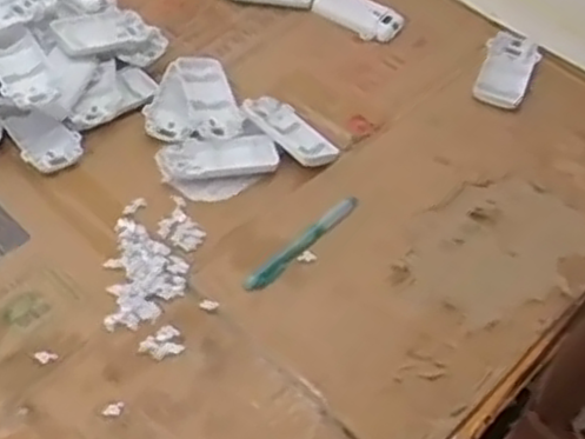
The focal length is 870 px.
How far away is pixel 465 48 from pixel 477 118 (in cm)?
8.2

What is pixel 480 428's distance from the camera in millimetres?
621

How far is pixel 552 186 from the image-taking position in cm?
74.8

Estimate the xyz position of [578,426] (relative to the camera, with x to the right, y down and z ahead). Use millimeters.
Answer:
(331, 240, 1014)

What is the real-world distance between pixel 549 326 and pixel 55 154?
42.9cm

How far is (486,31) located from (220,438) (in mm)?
484

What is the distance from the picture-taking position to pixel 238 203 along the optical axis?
0.715 metres

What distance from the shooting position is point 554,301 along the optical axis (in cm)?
67.8

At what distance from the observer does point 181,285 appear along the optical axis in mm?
669

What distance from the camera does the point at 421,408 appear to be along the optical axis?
62.1 centimetres

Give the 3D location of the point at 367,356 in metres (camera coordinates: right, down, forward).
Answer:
(0.056, 0.101, 0.643)

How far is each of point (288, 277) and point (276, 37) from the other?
273 millimetres

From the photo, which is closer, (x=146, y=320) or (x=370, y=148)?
(x=146, y=320)

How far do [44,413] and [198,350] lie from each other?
11.6 centimetres

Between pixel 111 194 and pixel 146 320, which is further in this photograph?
pixel 111 194

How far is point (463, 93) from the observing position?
0.805m

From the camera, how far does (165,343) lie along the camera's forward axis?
0.635m

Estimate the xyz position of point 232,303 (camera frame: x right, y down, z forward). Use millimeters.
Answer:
(-46, 64, 661)

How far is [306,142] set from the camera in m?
0.749

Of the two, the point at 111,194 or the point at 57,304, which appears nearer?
the point at 57,304

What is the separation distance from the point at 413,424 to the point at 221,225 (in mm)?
218
